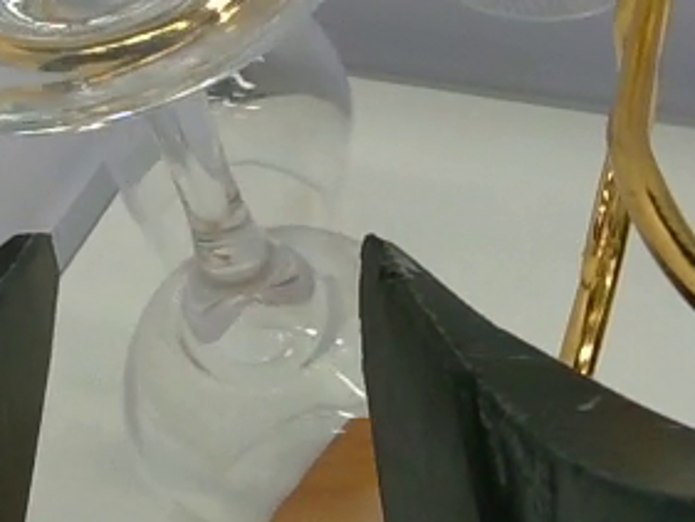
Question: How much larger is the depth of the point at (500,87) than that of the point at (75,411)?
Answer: The range offset of the point at (500,87) beyond the point at (75,411) is 21.2 centimetres.

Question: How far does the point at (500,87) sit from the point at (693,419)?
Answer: The distance from the point at (693,419) to the point at (500,87) is 29.9 centimetres.

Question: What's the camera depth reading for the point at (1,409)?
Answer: The point at (1,409) is at a depth of 11.0 centimetres.

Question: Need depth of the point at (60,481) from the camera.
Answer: Looking through the camera, the point at (60,481) is about 45.4 centimetres away.

